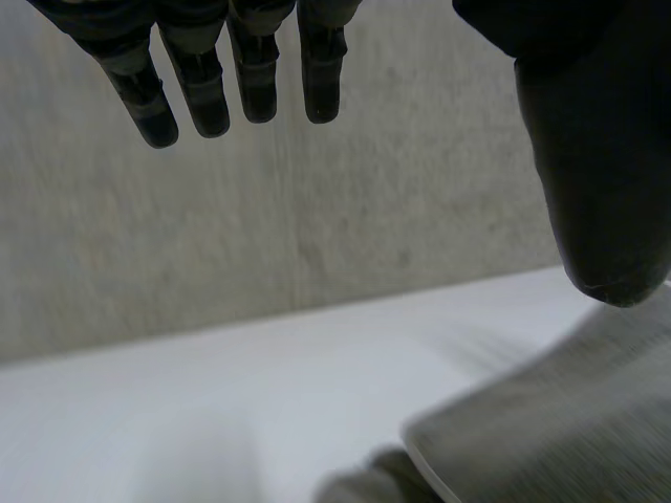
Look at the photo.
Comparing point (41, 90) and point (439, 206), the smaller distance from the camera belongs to point (41, 90).
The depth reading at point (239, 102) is 63.9 centimetres.
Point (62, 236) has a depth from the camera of 59.8 centimetres.
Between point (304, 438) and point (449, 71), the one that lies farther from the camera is point (449, 71).
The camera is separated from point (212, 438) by 39.6 centimetres.
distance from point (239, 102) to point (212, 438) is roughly 48.3 centimetres
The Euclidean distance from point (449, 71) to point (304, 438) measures 66.1 centimetres.
